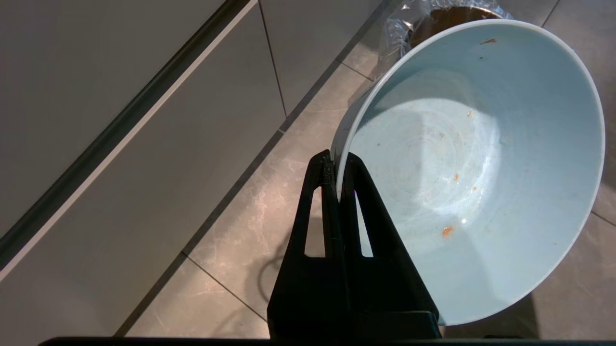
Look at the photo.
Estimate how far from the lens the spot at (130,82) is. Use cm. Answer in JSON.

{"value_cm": 26.4}

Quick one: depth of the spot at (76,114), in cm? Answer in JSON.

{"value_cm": 23.9}

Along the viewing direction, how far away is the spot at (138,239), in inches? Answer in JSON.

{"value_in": 16.5}

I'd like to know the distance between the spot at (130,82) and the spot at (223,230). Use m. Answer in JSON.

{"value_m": 0.462}

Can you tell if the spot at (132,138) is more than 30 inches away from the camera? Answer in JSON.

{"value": false}

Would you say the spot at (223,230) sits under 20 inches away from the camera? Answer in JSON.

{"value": false}

